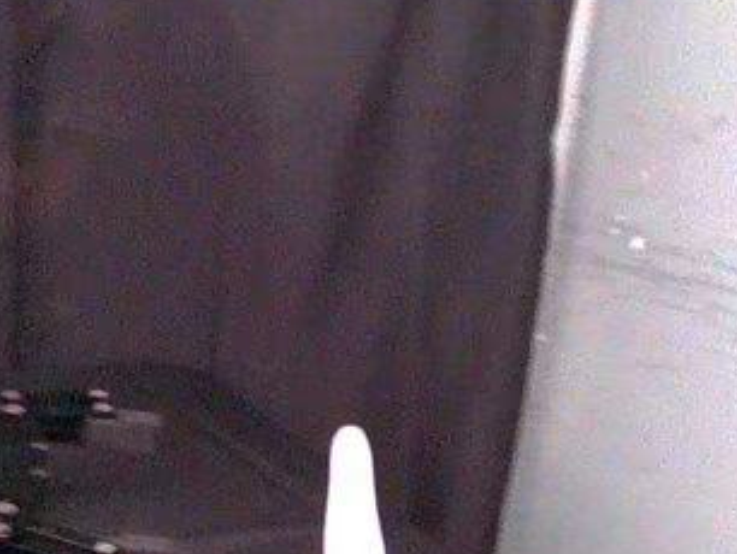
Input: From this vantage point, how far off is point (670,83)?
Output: Roughly 837mm.
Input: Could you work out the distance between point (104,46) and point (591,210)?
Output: Roughly 461mm.
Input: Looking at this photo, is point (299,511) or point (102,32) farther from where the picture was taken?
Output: Point (102,32).
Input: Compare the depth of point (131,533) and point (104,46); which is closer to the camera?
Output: I'd say point (131,533).
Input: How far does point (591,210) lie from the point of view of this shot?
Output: Estimated at 901mm.
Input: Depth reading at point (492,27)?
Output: Roughly 880mm from the viewpoint.
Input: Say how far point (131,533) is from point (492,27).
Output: My estimate is 555mm.
